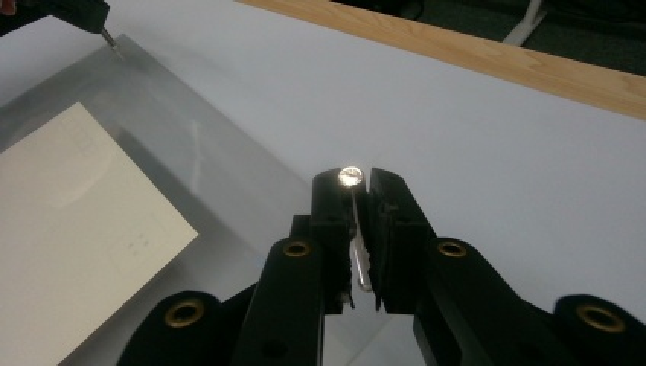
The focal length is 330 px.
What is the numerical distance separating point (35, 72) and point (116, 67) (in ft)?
0.321

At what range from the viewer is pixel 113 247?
20.2 centimetres

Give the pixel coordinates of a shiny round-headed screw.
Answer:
(351, 174)

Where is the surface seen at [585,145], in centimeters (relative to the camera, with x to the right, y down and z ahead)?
(17.8, -2.5, 22.2)

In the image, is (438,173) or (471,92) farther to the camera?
(471,92)

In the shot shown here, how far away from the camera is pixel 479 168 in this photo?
0.722 feet

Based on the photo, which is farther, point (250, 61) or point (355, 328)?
point (250, 61)

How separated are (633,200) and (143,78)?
1.328 ft

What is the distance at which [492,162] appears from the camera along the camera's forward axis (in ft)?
0.727

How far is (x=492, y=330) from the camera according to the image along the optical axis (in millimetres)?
51

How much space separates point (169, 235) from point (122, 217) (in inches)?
1.59

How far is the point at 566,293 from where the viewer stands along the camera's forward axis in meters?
0.166

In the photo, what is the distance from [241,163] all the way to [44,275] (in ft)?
0.445

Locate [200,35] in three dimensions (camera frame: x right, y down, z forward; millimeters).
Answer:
(-139, -167, 374)

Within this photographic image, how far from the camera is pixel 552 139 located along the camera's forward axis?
228 millimetres

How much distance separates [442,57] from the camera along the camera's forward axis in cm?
33.5

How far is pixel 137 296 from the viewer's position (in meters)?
0.187

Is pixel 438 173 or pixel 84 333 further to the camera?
pixel 438 173
